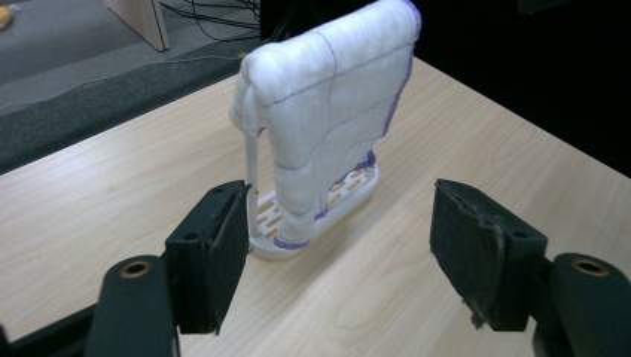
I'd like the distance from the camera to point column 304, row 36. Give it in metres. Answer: 0.176 m
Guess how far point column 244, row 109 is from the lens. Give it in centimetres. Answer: 17.5 cm
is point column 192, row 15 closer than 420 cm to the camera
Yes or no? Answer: Yes
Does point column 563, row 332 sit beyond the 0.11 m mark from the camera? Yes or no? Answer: No
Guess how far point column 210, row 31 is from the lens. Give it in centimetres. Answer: 168.6 cm
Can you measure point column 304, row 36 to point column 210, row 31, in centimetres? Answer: 174.8 cm
